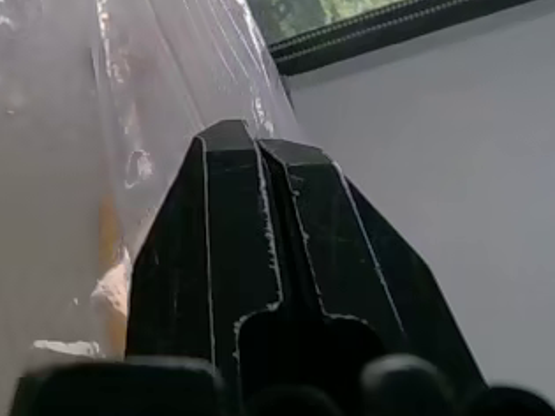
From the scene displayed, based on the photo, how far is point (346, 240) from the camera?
0.07 metres

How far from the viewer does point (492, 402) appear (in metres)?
0.07

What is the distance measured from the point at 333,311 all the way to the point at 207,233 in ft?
0.05

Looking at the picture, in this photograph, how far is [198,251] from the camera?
71 millimetres

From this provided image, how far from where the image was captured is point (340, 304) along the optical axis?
0.221 feet

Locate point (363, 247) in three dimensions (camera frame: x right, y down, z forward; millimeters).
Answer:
(9, 4, 73)

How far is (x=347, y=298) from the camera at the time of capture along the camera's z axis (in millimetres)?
68

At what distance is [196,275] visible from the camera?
0.07 m

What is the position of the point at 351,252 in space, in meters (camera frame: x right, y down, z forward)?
(0.007, 0.004, 0.072)

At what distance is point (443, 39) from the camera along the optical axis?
0.70 m

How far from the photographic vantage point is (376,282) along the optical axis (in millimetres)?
70

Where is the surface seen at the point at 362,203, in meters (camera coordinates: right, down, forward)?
(0.009, -0.001, 0.078)

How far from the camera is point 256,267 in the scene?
0.07 meters
